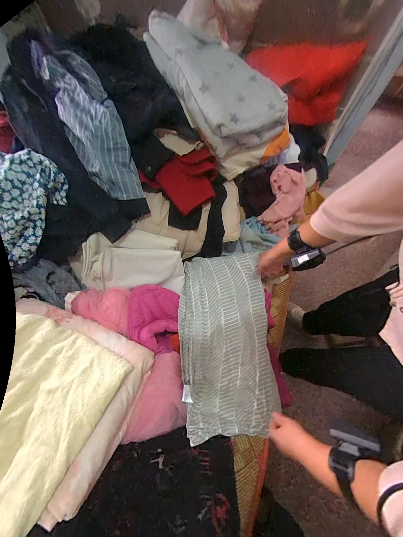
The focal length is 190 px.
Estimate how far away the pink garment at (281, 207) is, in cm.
71.5
